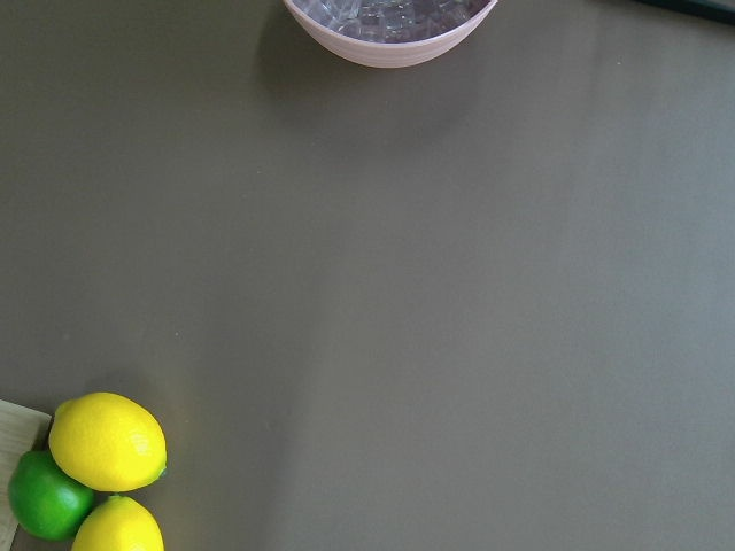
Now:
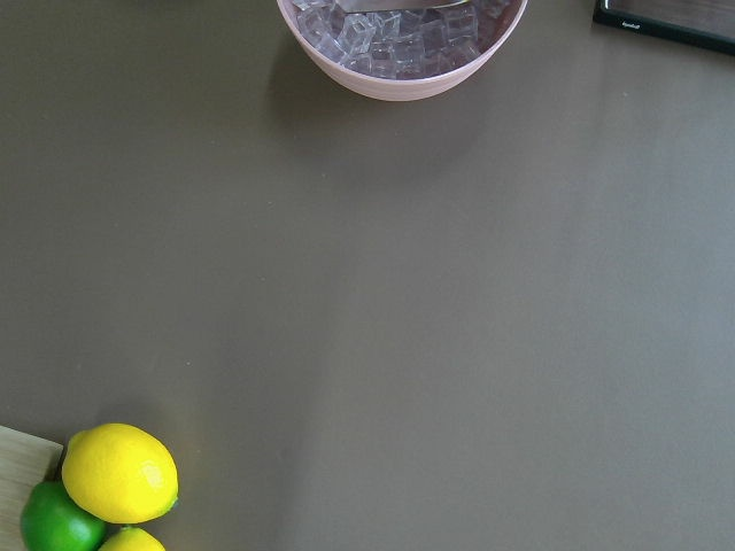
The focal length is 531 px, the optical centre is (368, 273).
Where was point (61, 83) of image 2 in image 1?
[44, 48]
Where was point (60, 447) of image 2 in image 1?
[48, 417]
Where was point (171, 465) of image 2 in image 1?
[159, 434]
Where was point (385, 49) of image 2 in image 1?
[374, 14]
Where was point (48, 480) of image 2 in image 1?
[36, 449]
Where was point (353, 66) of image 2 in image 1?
[342, 30]
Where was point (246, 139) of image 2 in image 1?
[233, 107]
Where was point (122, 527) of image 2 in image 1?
[110, 495]
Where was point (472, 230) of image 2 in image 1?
[463, 200]
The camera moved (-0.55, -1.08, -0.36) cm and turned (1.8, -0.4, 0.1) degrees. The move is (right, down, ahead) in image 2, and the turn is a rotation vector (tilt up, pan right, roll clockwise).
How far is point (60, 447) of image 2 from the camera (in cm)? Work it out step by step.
In image 1: (48, 417)
Lens distortion: small
Corrected for the turn = (48, 417) rotated by (-1.8, 0.4, -0.1) degrees = (50, 435)
Disparity in y = 435 - 447 = -12 px
Pixels from centre = 435 - 273 = 162 px
Depth = (focal length * move down - pixels from centre * move ahead) / disparity = (531 * (-1.08) - 162 * (-0.36)) / (-12) = (-573.48 - (-58.32)) / (-12) = -515.16 / (-12) = 42.9 cm
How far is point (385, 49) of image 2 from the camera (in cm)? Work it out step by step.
In image 1: (374, 14)
Lens distortion: small
Corrected for the turn = (374, 14) rotated by (-1.8, 0.4, -0.1) degrees = (377, 34)
Disparity in y = 34 - 49 = -15 px
Pixels from centre = 34 - 273 = -239 px
Depth = (focal length * move down - pixels from centre * move ahead) / disparity = (531 * (-1.08) - (-239) * (-0.36)) / (-15) = (-573.48 - 86.04) / (-15) = -659.52 / (-15) = 44.0 cm
